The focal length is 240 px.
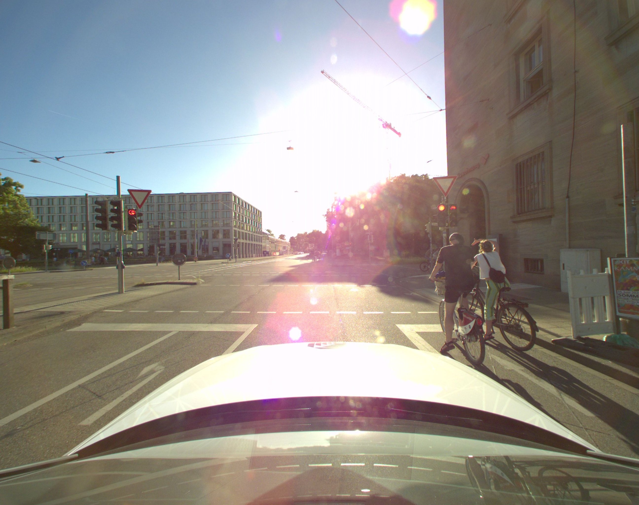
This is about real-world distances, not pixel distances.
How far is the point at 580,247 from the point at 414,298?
478 centimetres

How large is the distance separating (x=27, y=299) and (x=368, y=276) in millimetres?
15232

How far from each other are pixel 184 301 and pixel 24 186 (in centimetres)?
6112

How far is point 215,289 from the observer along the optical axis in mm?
10108

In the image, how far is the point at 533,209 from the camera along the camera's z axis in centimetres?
847

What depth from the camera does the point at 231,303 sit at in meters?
7.33

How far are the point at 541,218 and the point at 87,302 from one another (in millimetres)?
15195

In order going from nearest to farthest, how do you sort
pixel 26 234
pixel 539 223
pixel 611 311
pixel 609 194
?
pixel 611 311, pixel 609 194, pixel 539 223, pixel 26 234

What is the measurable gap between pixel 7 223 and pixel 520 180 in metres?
60.3

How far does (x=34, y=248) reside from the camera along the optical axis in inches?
1473

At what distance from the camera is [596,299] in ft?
12.1

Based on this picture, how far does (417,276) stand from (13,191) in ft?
214

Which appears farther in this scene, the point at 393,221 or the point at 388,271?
the point at 393,221

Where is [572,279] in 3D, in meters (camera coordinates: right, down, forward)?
(3.83, 0.44, 3.68)

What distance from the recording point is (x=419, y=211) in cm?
4213

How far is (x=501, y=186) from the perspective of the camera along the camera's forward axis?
10069 mm

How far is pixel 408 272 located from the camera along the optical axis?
17.5m

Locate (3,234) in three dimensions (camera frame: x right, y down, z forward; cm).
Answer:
(-4770, -240, 3559)

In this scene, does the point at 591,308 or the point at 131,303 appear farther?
the point at 131,303

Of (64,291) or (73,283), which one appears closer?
(64,291)

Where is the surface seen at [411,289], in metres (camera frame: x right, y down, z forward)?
(3.64, 1.58, 9.91)

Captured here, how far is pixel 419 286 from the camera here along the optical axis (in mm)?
10438

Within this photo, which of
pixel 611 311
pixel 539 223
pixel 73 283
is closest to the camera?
pixel 611 311
